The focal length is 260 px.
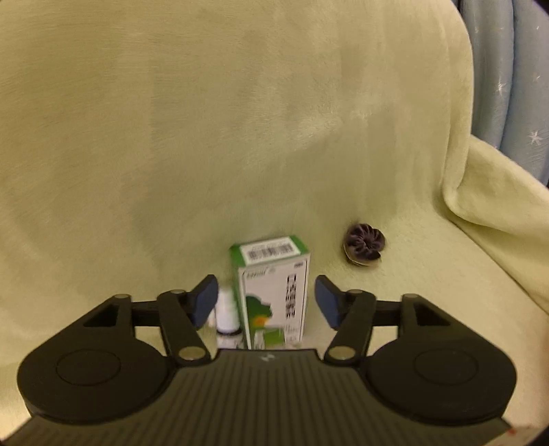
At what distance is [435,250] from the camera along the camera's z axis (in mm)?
306

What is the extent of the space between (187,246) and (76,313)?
0.389 ft

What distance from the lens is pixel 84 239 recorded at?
0.139 m

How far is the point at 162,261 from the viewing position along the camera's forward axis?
178 millimetres

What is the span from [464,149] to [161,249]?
0.447m

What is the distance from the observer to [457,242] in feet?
1.052

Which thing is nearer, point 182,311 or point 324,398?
point 324,398

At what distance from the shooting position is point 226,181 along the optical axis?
0.173m

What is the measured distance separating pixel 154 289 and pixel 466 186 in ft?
1.567

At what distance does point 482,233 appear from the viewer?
0.327 meters

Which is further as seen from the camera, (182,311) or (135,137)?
(135,137)

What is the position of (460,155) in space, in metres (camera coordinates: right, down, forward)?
(0.316, -0.101, 0.325)

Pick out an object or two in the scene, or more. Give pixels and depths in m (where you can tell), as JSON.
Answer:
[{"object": "pale green blanket", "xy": [240, 137]}, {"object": "dark scrunchie", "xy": [363, 244], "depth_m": 0.285}, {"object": "green-and-white carton", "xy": [274, 292], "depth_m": 0.193}, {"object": "small white bottle", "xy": [226, 314], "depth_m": 0.197}]

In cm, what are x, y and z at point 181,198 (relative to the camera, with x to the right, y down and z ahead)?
(-5.9, -1.2, 16.3)

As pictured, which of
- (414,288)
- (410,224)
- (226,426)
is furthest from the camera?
(410,224)

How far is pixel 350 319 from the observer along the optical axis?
2.96 inches

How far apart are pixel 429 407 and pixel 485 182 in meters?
0.442

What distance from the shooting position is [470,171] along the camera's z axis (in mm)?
330
